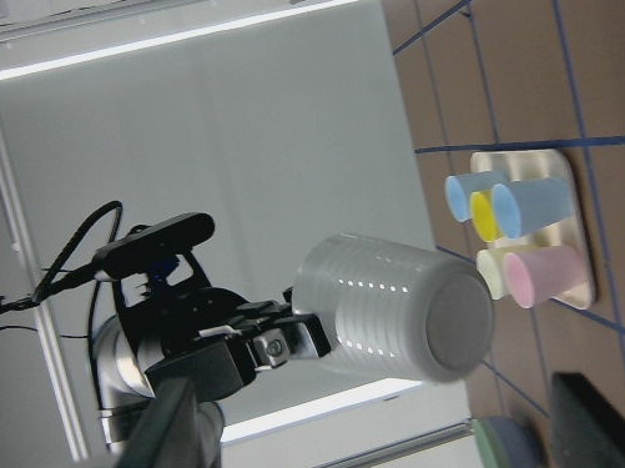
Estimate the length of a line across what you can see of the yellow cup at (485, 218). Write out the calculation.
Real size: about 7.7 cm
Edges: (478, 191), (491, 242)
Apparent size = sqrt((491 - 478)^2 + (242 - 191)^2) = 53 px
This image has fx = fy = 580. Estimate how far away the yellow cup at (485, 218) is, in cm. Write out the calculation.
Distance = focal length * real size / apparent size = 580 * 7.7 / 53 = 84.3 cm
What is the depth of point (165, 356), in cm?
35.9
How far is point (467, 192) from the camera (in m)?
0.933
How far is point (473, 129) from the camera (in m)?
1.020
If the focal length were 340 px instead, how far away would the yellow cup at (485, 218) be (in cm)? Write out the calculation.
Distance = focal length * real size / apparent size = 340 * 7.7 / 53 = 49.4 cm
